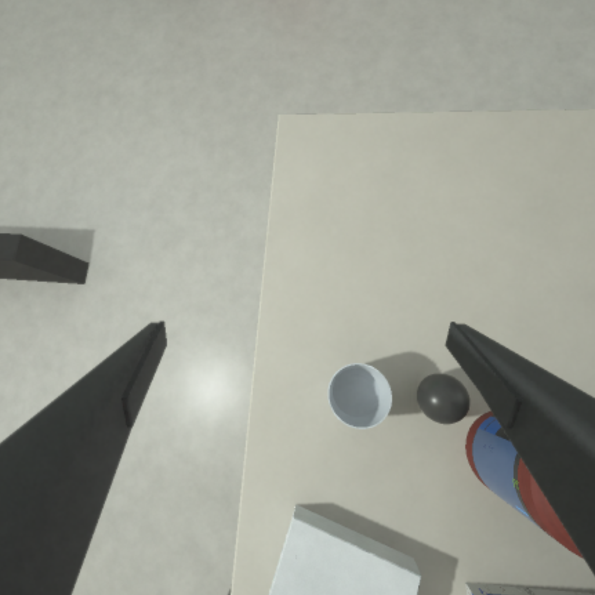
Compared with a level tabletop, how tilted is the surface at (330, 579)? ~0°.
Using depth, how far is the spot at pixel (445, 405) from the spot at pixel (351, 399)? ~7.6 centimetres.
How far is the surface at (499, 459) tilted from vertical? ~0°.
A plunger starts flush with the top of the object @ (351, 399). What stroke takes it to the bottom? ~3.3 centimetres.
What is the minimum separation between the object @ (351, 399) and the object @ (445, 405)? ~2.5 centimetres.
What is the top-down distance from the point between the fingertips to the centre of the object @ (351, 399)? ~4.6 centimetres.
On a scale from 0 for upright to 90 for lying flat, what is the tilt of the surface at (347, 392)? ~90°.
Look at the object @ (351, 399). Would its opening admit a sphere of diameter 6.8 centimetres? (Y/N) N.
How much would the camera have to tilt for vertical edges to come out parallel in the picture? ~79°.
